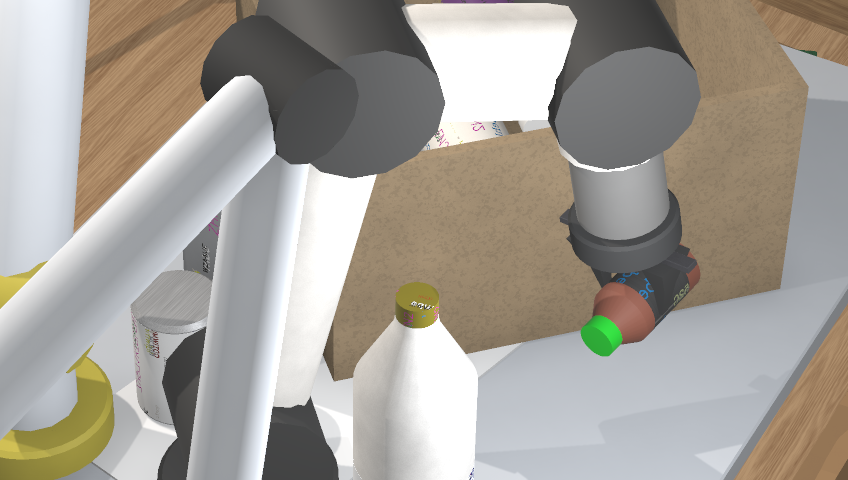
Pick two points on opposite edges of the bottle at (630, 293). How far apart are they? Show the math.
True span ≈ 4.9 cm
Edges: (614, 276), (659, 322)
Span in the image = √((659 − 614)² + (322 − 276)²) = 64 px
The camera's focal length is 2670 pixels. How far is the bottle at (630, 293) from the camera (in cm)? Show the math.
Depth = focal length × true span / span in the image = 2670 × 4.9 / 64 = 204.4 cm
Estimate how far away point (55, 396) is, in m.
2.091
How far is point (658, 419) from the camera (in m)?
2.177
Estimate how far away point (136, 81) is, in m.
3.980
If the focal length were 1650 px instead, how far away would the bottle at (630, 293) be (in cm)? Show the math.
Depth = focal length × true span / span in the image = 1650 × 4.9 / 64 = 126.3 cm
